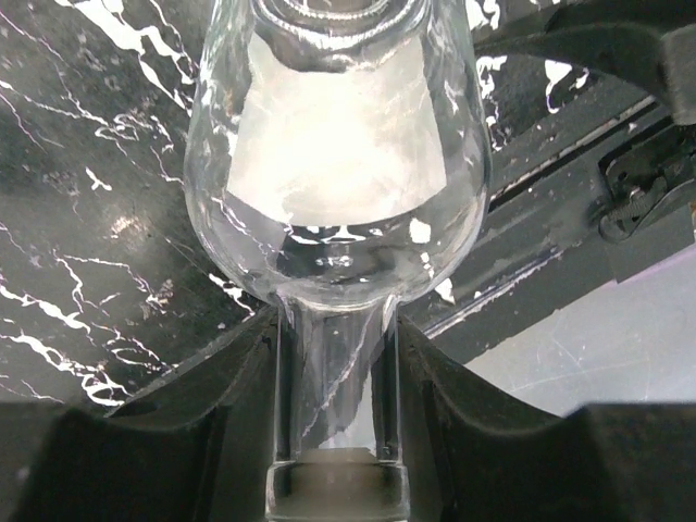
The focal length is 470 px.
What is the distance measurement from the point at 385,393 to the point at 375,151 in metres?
0.065

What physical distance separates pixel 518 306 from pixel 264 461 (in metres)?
0.306

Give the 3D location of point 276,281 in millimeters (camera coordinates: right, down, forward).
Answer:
(-19, 5, 126)

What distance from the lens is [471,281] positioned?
35.2 cm

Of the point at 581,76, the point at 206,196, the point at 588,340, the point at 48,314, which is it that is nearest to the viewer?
the point at 206,196

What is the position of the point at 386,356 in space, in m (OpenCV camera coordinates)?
(0.010, 0.025, 0.125)

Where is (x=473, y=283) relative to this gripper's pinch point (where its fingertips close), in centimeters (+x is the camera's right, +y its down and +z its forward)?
(9.7, -0.2, 20.3)

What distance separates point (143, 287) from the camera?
12.02 inches

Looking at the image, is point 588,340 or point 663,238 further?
point 588,340

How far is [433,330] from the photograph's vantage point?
369 millimetres

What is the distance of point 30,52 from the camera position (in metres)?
0.222

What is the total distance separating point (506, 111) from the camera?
280 mm

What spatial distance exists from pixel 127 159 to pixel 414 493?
0.773 feet

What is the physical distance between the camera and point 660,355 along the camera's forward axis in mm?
439

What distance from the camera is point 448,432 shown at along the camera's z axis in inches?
2.60

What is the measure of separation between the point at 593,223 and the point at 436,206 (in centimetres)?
25.9

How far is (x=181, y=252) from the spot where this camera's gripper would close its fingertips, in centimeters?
18.0

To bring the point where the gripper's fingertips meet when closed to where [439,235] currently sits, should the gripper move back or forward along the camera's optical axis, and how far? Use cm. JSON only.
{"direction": "back", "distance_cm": 2.0}

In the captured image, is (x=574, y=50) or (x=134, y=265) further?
(x=134, y=265)

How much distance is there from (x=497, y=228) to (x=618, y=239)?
95mm

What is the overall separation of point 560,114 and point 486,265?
0.372ft

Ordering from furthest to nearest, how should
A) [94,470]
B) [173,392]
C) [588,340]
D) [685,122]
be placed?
[588,340]
[685,122]
[173,392]
[94,470]

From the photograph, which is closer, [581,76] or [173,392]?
[173,392]

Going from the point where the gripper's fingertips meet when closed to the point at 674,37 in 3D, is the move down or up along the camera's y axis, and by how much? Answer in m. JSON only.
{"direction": "up", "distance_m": 0.065}

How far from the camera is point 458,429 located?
0.061 meters

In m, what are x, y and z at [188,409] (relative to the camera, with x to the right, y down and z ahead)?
(-0.025, 0.023, 0.073)

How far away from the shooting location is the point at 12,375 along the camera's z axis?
326 millimetres
